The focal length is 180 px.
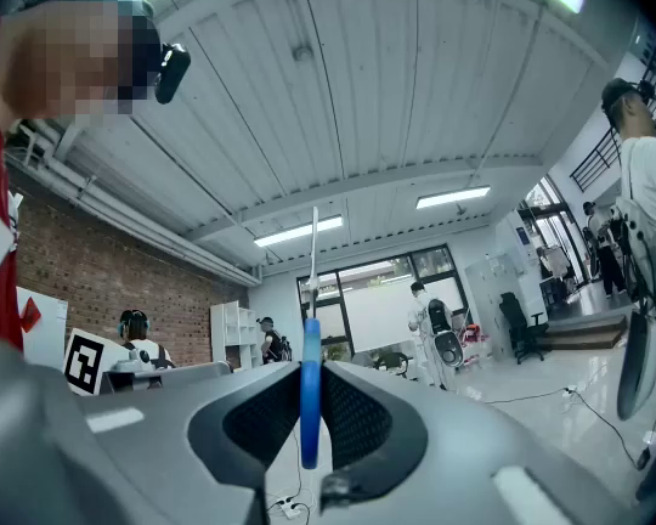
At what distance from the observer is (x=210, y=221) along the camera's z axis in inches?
86.87

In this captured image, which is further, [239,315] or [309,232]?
[239,315]

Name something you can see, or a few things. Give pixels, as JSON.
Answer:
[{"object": "scissors", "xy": [310, 401]}]

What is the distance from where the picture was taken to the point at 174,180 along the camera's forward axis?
1447 mm

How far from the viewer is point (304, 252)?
146.47 inches

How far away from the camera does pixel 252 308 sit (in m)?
3.760

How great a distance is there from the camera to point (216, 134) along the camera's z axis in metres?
1.213

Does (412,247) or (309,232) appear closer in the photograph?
(309,232)

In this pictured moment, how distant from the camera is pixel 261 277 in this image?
3772 millimetres

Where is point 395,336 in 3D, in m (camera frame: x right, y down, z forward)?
(1.374, 1.463, 3.436)

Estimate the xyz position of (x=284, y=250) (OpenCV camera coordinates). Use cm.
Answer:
(-83.6, -23.0, 348.6)

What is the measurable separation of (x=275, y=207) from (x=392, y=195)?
1.643m

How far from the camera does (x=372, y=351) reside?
3380mm

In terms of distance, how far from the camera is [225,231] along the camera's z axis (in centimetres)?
219.7

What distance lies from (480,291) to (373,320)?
2.123 meters

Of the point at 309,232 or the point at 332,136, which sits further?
the point at 309,232

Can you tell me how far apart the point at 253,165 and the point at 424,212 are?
2844mm

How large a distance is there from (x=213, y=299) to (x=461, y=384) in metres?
4.125
